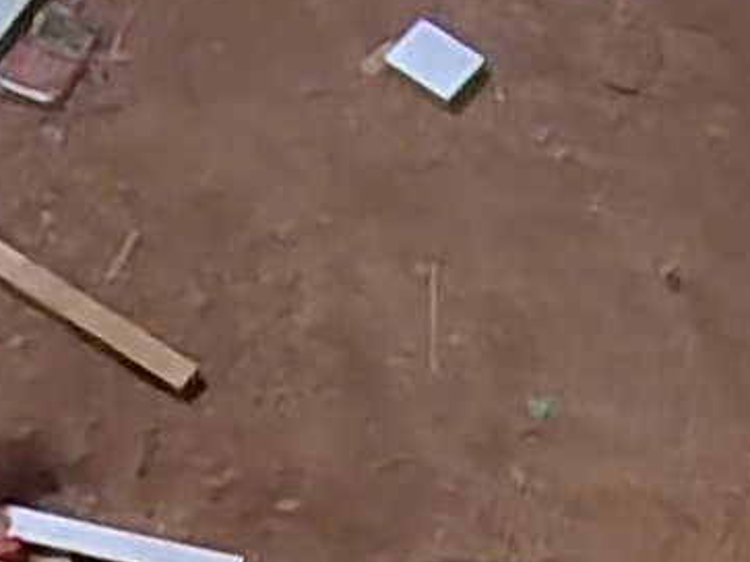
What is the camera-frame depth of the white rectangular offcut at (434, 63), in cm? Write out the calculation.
Opposite edges: (398, 37), (474, 89)
Real size across the line of sight ≈ 9.9 cm
Size in the image = sqrt((474 - 398)^2 + (89 - 37)^2) = 92 px
Focal length ≈ 1490 px
Distance = focal length * real size / size in the image = 1490 * 9.9 / 92 = 160.3 cm
